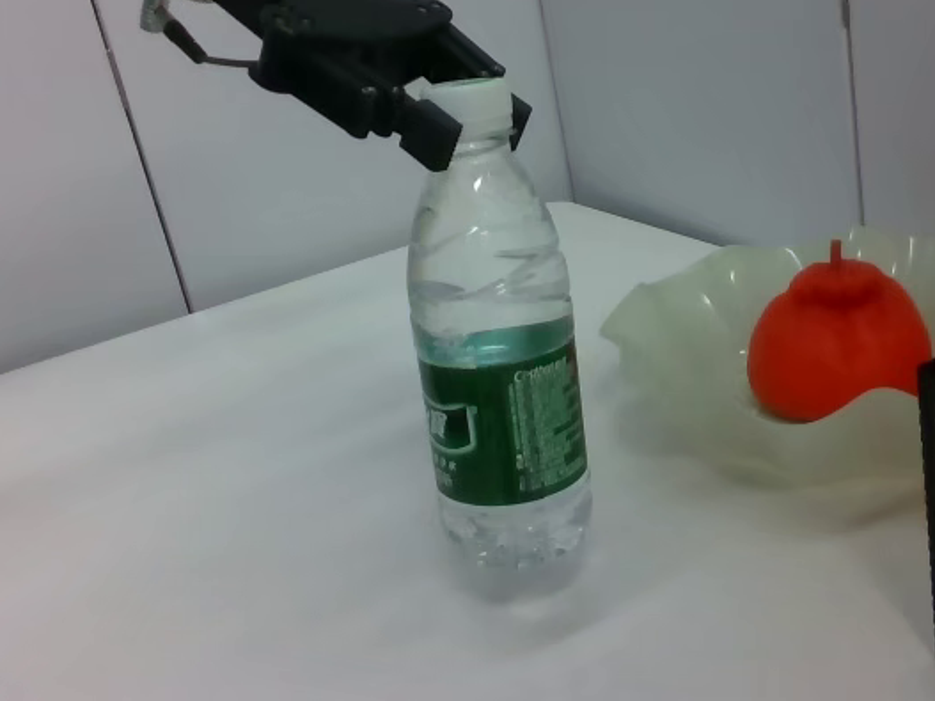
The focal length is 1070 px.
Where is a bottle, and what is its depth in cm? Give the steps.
Position in the image: (488, 274)
Endpoints: (464, 81), (522, 568)
Span in pixels = √((522 − 464)² + (568 − 81)²) = 490 px
Actual span ≈ 19.0 cm
Distance from the camera = focal length × actual span ÷ span in pixels = 1070 × 19.0 ÷ 490 = 41.5 cm
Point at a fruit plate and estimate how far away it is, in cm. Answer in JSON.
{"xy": [680, 329], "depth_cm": 58.6}
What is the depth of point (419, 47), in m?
0.413
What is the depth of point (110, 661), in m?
0.454
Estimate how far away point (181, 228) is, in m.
0.884
